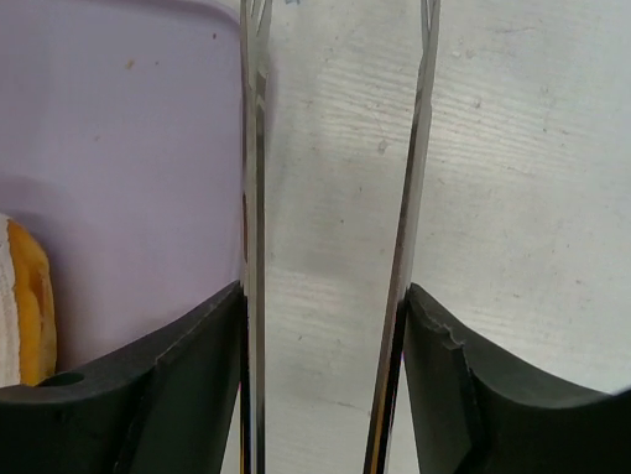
Prompt: From the camera, how far is the point at (251, 120), in centimetres?
Response: about 22.9cm

Prompt: How distant is the point at (481, 453) from the point at (523, 150), in centimetres?
Response: about 18.1cm

Prompt: Given the point at (523, 150) and the point at (481, 453), return the one farther from the camera.
Response: the point at (523, 150)

Prompt: What's the distance to the point at (264, 166) from the camera position, in centimetres?
Response: about 23.2cm

Prompt: How far is the point at (38, 58) located from the point at (507, 318), in centimetres?
Response: about 25.7cm

